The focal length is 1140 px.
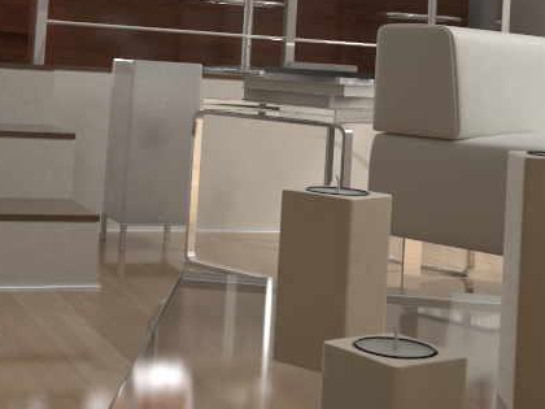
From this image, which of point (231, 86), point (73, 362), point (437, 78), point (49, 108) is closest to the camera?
point (73, 362)

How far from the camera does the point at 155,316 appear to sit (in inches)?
50.6

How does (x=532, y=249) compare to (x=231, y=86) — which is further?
(x=231, y=86)

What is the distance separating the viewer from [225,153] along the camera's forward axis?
10.9 ft

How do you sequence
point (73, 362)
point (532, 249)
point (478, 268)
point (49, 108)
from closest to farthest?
point (532, 249)
point (73, 362)
point (49, 108)
point (478, 268)

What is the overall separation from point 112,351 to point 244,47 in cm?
243

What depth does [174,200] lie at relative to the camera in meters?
2.93

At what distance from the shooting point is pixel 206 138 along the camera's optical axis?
10.8 feet

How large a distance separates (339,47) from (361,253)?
399cm

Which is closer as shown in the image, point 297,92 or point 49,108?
point 297,92

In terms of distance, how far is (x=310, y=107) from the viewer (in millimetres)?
2517

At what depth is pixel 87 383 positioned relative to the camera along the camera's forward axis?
1740 mm

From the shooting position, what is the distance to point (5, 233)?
2332mm

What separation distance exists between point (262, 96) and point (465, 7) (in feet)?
8.52

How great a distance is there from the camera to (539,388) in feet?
2.76

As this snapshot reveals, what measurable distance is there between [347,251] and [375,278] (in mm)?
50

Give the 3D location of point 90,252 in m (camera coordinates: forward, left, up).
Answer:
(2.41, 0.38, -0.10)

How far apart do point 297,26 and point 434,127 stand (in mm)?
2754

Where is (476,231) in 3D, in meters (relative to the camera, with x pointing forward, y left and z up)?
(2.02, -0.35, -0.04)

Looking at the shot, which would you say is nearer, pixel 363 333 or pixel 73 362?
pixel 363 333

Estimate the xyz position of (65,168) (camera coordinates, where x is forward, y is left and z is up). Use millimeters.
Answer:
(2618, 476, 82)

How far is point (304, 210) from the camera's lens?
92 centimetres

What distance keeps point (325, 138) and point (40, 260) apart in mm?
1280
